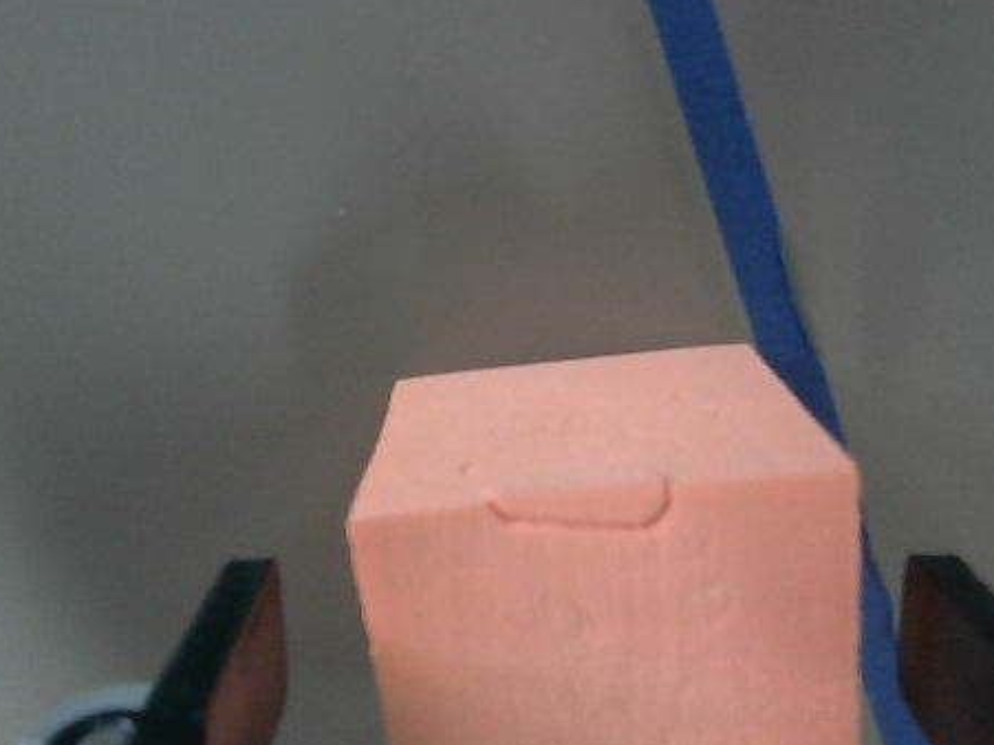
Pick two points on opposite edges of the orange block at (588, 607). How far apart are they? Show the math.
Physical size ≈ 5.9 cm
Edge pixels: (365, 611), (857, 603)
Size in pixels = sqrt((857 - 365)^2 + (611 - 603)^2) = 492 px
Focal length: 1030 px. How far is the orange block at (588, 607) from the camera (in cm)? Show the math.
Distance = focal length * physical size / size in pixels = 1030 * 5.9 / 492 = 12.4 cm
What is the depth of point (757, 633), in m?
0.124
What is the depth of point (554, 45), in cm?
16.7
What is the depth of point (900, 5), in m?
0.166
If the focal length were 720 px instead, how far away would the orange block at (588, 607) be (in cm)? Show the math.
Distance = focal length * physical size / size in pixels = 720 * 5.9 / 492 = 8.6 cm
